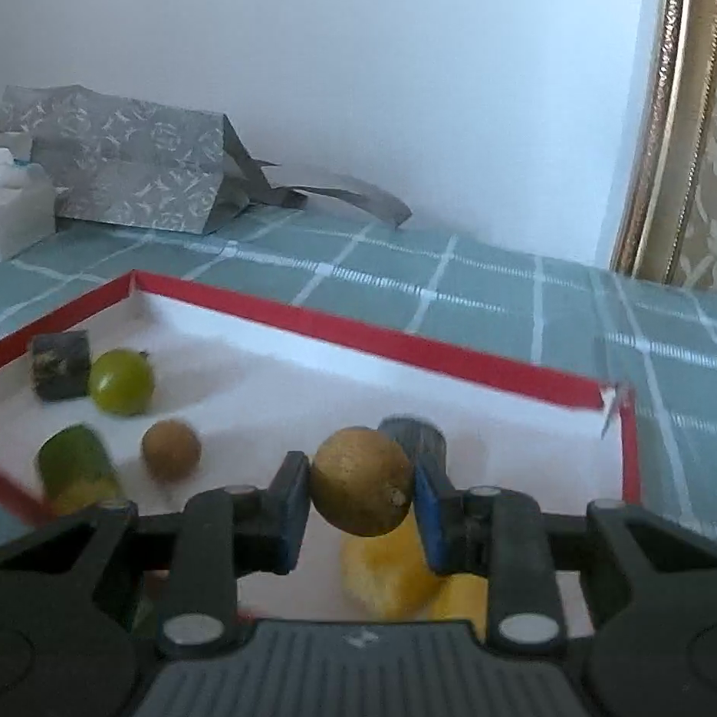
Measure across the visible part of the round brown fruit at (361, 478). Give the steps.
Actual size ≈ 2.6 cm
Opposite edges: (357, 536), (365, 427)
Size in the image = √((365 - 357)² + (536 - 427)²) = 109 px
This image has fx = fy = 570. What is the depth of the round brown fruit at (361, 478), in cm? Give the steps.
Depth = focal length · actual size / size in the image = 570 · 2.6 / 109 = 13.6 cm
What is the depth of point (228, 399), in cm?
30.2
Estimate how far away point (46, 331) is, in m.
0.298
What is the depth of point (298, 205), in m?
0.640
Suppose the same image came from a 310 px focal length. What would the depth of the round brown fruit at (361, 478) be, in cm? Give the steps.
Depth = focal length · actual size / size in the image = 310 · 2.6 / 109 = 7.4 cm
